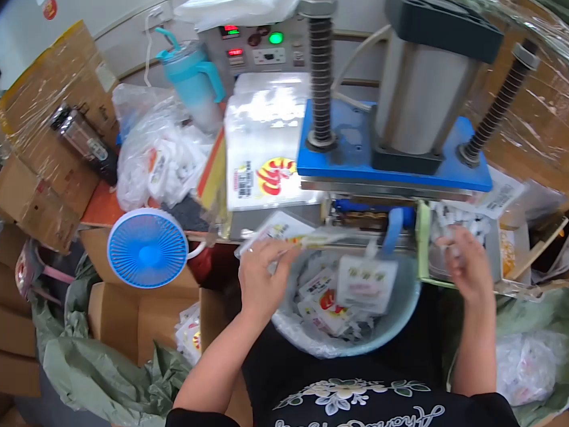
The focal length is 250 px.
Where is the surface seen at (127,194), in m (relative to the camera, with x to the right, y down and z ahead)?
(-0.404, -0.051, 0.535)

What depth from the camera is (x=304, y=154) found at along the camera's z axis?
261 mm

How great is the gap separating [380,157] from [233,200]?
322 mm

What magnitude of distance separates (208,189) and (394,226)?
1.153ft

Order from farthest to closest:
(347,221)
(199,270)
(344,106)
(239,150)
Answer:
(199,270)
(239,150)
(347,221)
(344,106)

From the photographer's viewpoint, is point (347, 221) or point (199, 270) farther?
point (199, 270)

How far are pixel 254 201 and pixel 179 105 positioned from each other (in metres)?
0.413

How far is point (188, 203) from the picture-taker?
0.533m

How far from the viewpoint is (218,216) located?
19.29 inches

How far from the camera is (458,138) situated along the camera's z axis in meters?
0.243

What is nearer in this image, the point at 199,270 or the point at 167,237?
the point at 167,237

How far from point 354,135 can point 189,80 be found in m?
0.463

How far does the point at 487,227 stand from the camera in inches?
14.64

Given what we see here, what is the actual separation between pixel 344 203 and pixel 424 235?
0.520ft

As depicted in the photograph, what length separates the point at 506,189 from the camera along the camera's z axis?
0.301 metres

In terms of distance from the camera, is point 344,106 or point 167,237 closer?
point 344,106

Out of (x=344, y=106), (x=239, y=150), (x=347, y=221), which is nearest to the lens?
(x=344, y=106)

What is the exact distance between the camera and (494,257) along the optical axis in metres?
0.342

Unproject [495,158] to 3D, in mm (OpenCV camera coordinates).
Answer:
(335, -95, 280)

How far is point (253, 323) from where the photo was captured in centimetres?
31.5

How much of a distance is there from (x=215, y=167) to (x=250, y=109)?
0.153 metres

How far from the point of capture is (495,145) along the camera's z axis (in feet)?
0.865

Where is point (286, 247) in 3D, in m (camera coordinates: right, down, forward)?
(0.002, 0.047, 0.344)
